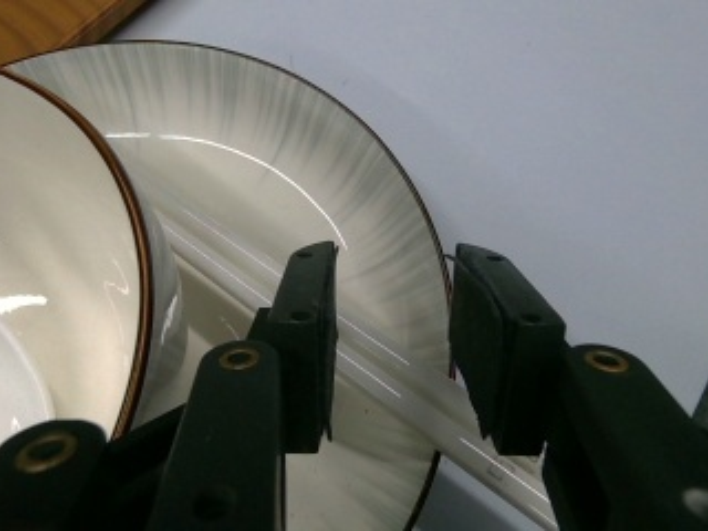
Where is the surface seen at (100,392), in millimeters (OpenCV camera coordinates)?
(-64, 32, 121)

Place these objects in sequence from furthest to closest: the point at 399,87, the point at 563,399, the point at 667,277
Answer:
the point at 399,87, the point at 667,277, the point at 563,399

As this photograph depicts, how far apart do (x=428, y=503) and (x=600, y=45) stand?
0.610ft

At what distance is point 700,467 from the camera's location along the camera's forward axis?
0.051m

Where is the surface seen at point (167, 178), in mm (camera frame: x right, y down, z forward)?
(-60, -28, 153)

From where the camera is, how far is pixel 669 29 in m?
0.200

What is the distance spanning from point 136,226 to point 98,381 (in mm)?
65

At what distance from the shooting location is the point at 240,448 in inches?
2.12

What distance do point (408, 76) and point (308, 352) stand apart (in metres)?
0.145

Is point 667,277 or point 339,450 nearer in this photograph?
point 339,450

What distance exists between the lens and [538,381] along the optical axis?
0.074 meters

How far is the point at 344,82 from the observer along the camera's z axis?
0.602 ft

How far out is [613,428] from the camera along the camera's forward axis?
57 mm

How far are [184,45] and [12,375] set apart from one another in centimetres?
10.5

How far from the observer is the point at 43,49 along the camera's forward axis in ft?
0.597

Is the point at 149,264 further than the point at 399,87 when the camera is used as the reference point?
No

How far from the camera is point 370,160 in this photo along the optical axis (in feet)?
0.455

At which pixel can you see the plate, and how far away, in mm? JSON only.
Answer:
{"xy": [308, 167], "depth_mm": 147}
